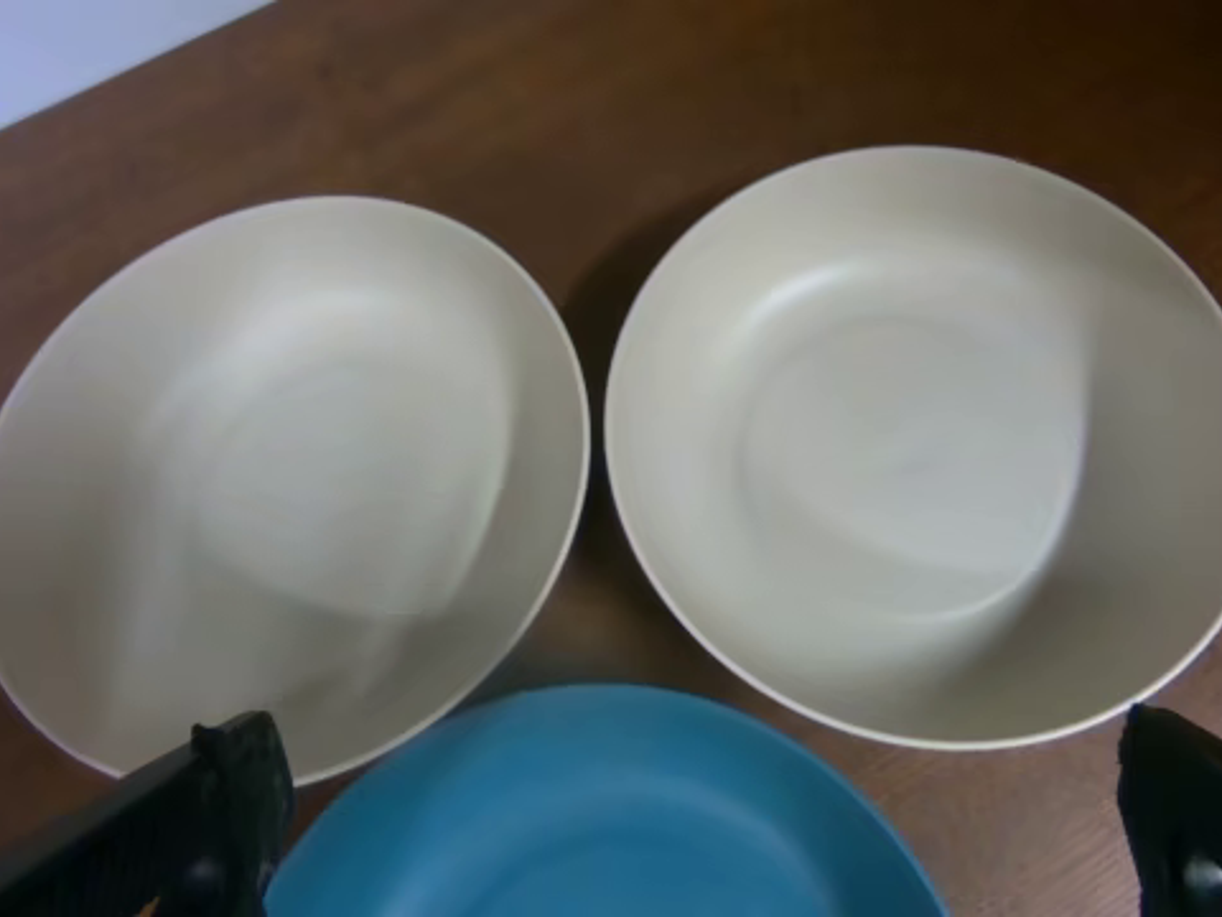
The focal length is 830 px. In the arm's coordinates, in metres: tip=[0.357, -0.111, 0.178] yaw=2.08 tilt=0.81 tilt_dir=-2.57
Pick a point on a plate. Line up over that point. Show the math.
Plate: at (596, 801)
Going straight down, the gripper lands at: (715, 777)
Error right in the picture ≈ -0.037 m
Error up in the picture ≈ -0.007 m
Picture right, in the arm's axes = (cos(yaw), sin(yaw)) = (cos(2.08), sin(2.08)) = (-0.487, 0.873)
Picture up, in the arm's axes = (-sin(yaw), cos(yaw)) = (-0.873, -0.487)
Move = error right · picture right + error up · picture up = -0.037 · (-0.487, 0.873) + (-0.007) · (-0.873, -0.487) = (0.024, -0.029) m
Target = tip + move = (0.357, -0.111) + (0.024, -0.029) = (0.381, -0.140) m
Distance to move = √(0.024² + (-0.029)²) = 0.038 m
Already lined up (within 0.02 m)? 0.038 ≥ 0.02, so no
